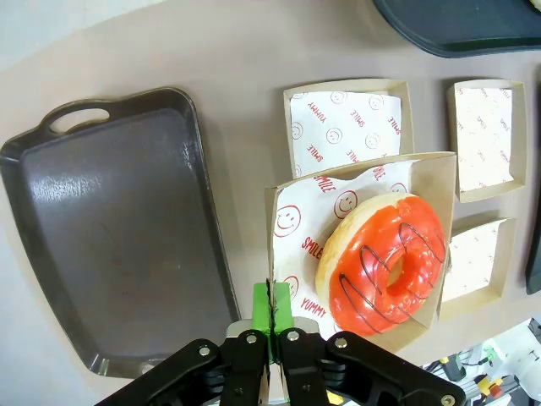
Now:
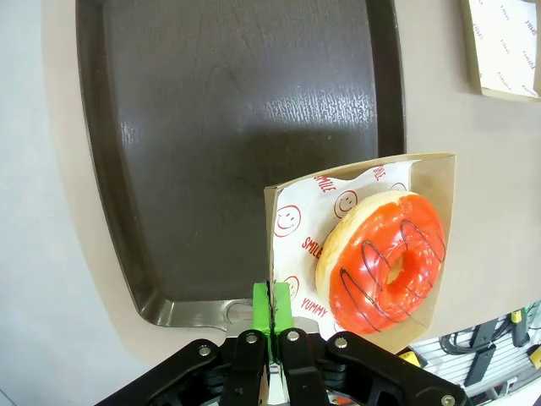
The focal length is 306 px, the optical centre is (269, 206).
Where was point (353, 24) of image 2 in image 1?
[183, 179]
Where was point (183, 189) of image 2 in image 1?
[95, 296]
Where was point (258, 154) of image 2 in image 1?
[134, 278]
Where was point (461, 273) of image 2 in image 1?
hidden
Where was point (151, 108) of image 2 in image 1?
[65, 246]
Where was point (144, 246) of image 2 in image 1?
[81, 327]
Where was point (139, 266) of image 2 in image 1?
[80, 339]
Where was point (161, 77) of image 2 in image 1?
[65, 226]
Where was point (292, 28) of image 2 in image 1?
[139, 189]
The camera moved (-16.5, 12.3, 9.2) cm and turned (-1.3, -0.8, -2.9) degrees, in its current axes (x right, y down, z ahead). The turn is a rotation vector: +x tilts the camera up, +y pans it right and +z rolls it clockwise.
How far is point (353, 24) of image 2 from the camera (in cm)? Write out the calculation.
In image 1: (183, 179)
Lens distortion: too large to triangulate
Depth by eye ≈ 23.6 cm
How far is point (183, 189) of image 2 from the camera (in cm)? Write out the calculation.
In image 1: (95, 296)
Lens distortion: too large to triangulate
Depth by eye ≈ 28.7 cm
